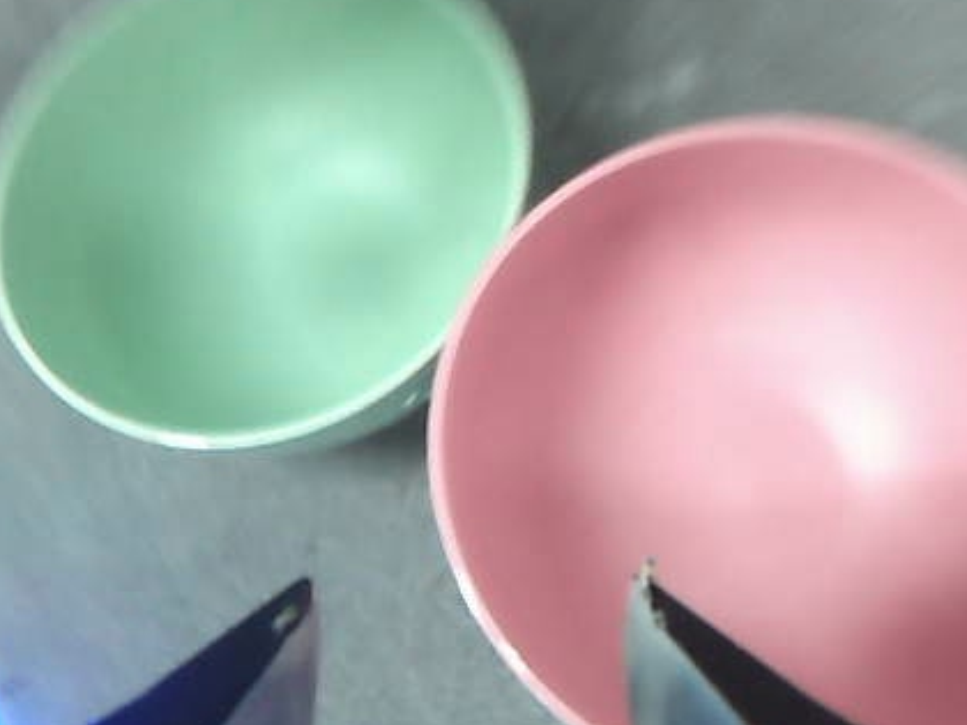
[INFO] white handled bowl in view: no
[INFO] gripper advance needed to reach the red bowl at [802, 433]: 154 millimetres
